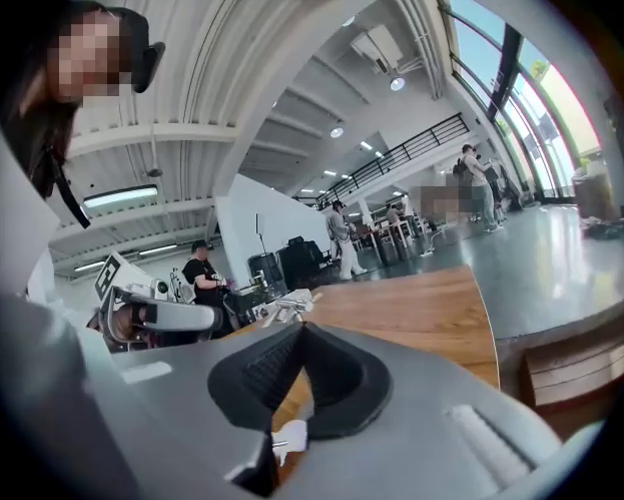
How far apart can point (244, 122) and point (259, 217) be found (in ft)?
5.615

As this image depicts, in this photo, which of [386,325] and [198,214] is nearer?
[386,325]

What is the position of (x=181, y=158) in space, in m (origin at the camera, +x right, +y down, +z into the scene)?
(-1.850, -1.309, 1.544)

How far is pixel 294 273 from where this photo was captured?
331.5cm

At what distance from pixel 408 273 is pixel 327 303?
183.0 cm

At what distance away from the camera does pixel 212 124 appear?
1.329 metres

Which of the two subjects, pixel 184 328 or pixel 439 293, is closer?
pixel 184 328

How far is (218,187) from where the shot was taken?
2.334 metres

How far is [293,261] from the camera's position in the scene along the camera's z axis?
3.307m

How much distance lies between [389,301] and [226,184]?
2.886m

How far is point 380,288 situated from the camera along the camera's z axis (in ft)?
2.487

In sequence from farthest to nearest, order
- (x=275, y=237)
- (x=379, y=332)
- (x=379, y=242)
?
(x=275, y=237) > (x=379, y=242) > (x=379, y=332)

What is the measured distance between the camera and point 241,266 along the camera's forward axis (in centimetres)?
270.3

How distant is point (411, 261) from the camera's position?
99.85 inches

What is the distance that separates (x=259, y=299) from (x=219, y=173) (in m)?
2.111

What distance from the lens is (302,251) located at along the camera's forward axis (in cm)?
333.8

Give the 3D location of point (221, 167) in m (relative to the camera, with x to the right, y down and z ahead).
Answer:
(-1.396, -1.284, 1.968)

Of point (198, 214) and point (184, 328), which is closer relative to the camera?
point (184, 328)

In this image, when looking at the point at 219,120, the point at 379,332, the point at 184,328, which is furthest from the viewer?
the point at 219,120

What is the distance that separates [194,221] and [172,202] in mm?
1325

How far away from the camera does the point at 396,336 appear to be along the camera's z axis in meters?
0.361

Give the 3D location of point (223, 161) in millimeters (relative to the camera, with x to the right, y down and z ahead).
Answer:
(-1321, -1334, 1890)

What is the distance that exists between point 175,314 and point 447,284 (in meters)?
0.785
